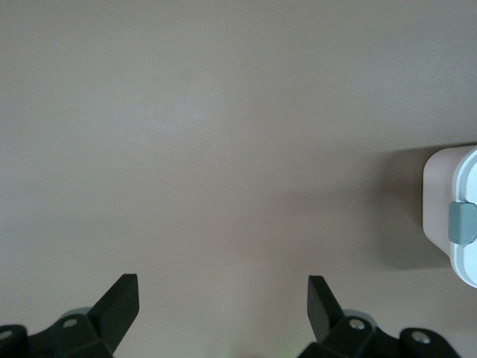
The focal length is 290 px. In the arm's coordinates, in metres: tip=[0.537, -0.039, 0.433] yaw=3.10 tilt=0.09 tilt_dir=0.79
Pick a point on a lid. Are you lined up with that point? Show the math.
Lid: pixel (463, 210)
Going straight down, the gripper lands at: (248, 179)
Offset right in the image ≈ 0.324 m
Offset up in the image ≈ -0.027 m
Image right, in the arm's axes = (cos(yaw), sin(yaw)) = (cos(3.10), sin(3.10)) = (-0.999, 0.042)
Image up, in the arm's axes = (-sin(yaw), cos(yaw)) = (-0.042, -0.999)
Move = offset right × image right + offset up × image up = 0.324 × (-0.999, 0.042) + (-0.027) × (-0.042, -0.999) = (-0.323, 0.041) m
Goal = tip + move = (0.537, -0.039) + (-0.323, 0.041) = (0.214, 0.002) m
Length of the move = √((-0.323)² + 0.041²) = 0.326 m
Lined up (within 0.02 m)? 0.326 ≥ 0.02, so no
